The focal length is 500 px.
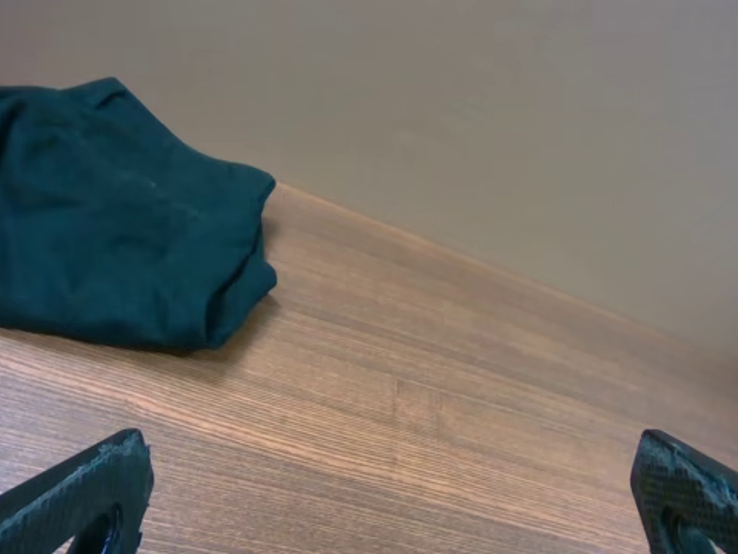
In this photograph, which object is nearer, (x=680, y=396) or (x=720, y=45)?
(x=720, y=45)

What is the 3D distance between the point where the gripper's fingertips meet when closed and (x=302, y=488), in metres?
0.207

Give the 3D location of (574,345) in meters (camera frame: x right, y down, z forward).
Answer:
(0.230, 0.077, 0.546)

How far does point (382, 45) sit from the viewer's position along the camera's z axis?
1.715 ft

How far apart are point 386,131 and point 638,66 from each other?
10.96 inches

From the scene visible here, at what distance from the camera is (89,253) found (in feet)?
1.054

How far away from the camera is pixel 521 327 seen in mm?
534

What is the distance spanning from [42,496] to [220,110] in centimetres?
56.0

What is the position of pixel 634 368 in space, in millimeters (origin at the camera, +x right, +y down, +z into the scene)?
(307, 106, 558)

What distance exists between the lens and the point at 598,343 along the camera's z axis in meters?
0.574

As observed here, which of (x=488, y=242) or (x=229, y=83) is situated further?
(x=488, y=242)

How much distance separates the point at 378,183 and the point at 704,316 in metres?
0.491

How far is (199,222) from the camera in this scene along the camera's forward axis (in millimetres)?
398

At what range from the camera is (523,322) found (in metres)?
0.546

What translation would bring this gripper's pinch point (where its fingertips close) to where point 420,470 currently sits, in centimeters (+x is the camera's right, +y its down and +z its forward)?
(2.9, 9.1, 22.6)

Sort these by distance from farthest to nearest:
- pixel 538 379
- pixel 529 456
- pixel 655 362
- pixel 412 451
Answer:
pixel 655 362, pixel 538 379, pixel 529 456, pixel 412 451

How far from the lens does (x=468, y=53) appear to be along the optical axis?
0.520 metres

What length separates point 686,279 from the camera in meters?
0.641

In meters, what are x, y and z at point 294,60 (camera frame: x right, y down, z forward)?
(-0.079, -0.231, 0.538)

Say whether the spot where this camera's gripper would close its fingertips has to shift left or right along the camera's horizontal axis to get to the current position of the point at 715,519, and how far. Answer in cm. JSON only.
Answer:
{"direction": "right", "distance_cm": 4.6}

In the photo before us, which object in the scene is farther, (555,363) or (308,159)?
(308,159)

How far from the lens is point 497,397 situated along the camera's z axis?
1.364ft

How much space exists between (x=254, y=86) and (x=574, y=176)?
0.381 meters

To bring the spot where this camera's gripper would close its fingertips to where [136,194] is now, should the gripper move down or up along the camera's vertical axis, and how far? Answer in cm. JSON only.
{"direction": "up", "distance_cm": 9.6}

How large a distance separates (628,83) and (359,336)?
1.317ft

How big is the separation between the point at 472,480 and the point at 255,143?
1.437 ft

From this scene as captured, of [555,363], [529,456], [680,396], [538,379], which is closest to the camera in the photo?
[529,456]
